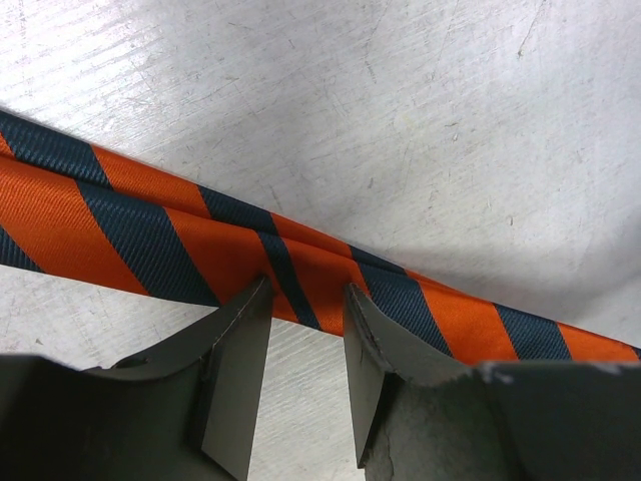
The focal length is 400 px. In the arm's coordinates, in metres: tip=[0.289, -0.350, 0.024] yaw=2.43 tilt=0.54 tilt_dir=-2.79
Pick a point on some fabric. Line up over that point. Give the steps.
Fabric: pixel (94, 215)
Where the gripper would land: (304, 287)
Offset right in the picture ≈ -0.065 m
Offset up in the picture ≈ 0.036 m
Picture right, in the arm's axes = (cos(yaw), sin(yaw)) = (cos(2.43), sin(2.43)) = (-0.757, 0.653)
Picture up, in the arm's axes = (-sin(yaw), cos(yaw)) = (-0.653, -0.757)
Move = offset right × picture right + offset up × picture up = -0.065 × (-0.757, 0.653) + 0.036 × (-0.653, -0.757) = (0.026, -0.070) m
Goal = tip + move = (0.289, -0.350) + (0.026, -0.070) = (0.315, -0.420) m
Distance to move = √(0.026² + (-0.070)²) = 0.075 m
Already lined up (within 0.02 m)? 0.075 ≥ 0.02, so no
